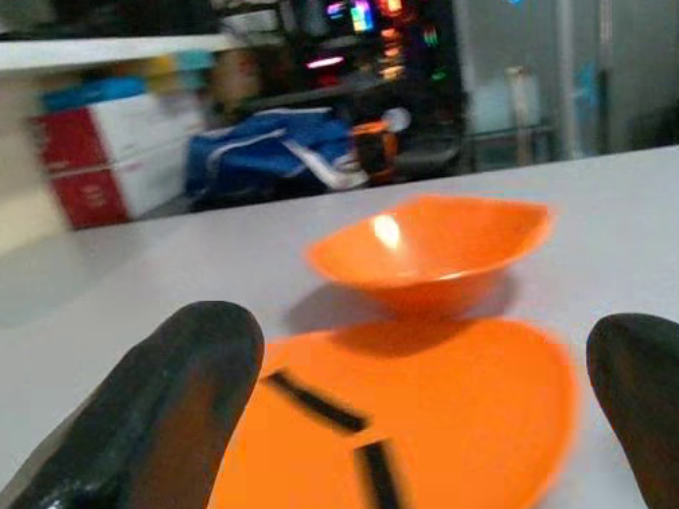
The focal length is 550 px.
| the point at (35, 116) / the point at (140, 239) distance (cm) | 32.1 |
| nearer of the point at (30, 96) and the point at (140, 239) | point at (140, 239) |
| the point at (35, 116) distance from viewpoint (cm) | 95.6 |
| the point at (245, 156) depth value (cm) | 91.6 |
| the point at (254, 132) distance from viewpoint (cm) | 93.3 |
| depth reading for the point at (408, 425) (cm) | 29.7 |
| the point at (408, 425) distance from the point at (30, 96) (cm) | 95.5 |
| real distance the point at (245, 156) to the point at (254, 132) (cm) | 4.8 |
